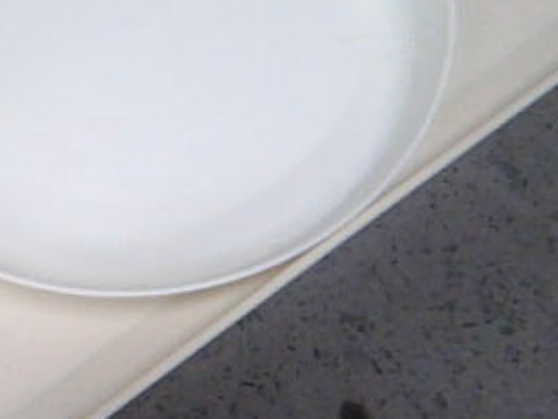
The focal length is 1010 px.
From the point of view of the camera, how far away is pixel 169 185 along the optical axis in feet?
0.943

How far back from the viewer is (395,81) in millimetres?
304

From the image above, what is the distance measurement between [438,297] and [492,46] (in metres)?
0.083

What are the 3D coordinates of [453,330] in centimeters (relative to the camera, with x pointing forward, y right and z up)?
(28.2, 4.7, -3.3)

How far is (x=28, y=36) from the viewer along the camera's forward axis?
11.96 inches

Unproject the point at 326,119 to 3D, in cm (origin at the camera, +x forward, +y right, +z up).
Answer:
(30.1, 1.4, 2.6)

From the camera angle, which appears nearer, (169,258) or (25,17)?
(169,258)

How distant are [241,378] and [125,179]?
0.066 metres

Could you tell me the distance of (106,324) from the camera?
26.9 centimetres

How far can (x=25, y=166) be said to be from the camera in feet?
0.935

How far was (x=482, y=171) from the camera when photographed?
11.99 inches

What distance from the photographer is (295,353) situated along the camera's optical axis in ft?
0.898

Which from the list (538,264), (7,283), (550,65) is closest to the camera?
(7,283)

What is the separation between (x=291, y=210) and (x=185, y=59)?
2.31 inches

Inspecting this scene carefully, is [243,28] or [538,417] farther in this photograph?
[243,28]

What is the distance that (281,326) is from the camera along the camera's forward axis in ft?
0.907

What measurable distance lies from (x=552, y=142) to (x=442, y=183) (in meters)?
0.036

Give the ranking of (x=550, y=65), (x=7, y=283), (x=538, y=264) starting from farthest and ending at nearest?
(x=550, y=65) > (x=538, y=264) > (x=7, y=283)

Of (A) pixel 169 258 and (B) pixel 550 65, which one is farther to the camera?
(B) pixel 550 65

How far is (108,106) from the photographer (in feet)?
0.973

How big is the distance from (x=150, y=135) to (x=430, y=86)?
3.15 inches

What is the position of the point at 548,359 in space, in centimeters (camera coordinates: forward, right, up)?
(28.2, 7.1, -4.0)

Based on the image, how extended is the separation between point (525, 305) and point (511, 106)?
5.9cm
